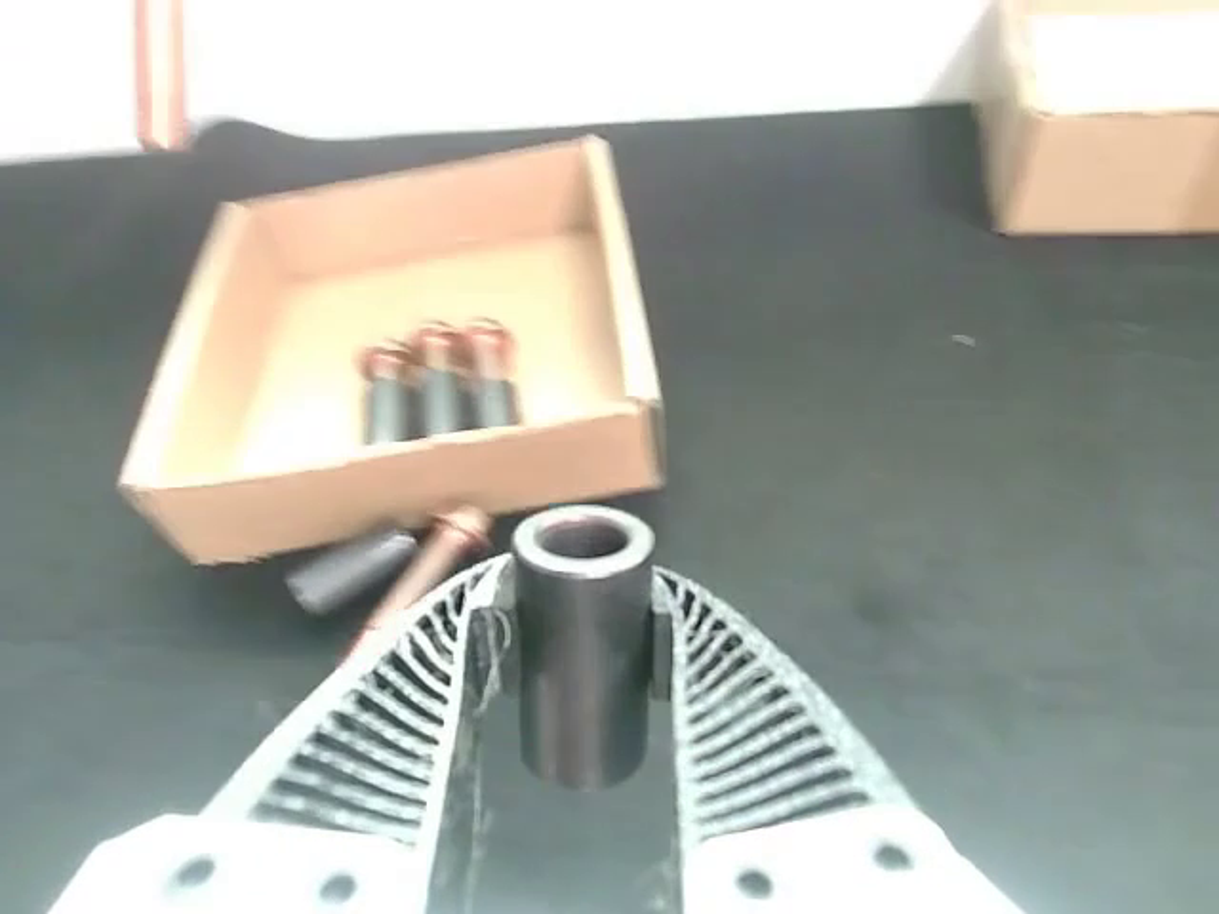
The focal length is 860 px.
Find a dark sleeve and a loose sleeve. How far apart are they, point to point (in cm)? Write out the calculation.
Dark sleeve: pixel (581, 657), depth ≈ 12.0 cm
Loose sleeve: pixel (353, 568), depth ≈ 26.0 cm
Difference in the image plane ≈ 7.2 cm
Depth difference = 26.0 - 12.0 = 14.0 cm
Total distance = √(difference in the image plane² + depth difference²) = √(7.2² + 14.0²) = 15.7 cm
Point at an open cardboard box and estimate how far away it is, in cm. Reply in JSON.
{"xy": [421, 478], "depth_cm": 25.5}
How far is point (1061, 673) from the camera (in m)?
0.22
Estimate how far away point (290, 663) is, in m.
0.27
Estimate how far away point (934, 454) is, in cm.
26.9
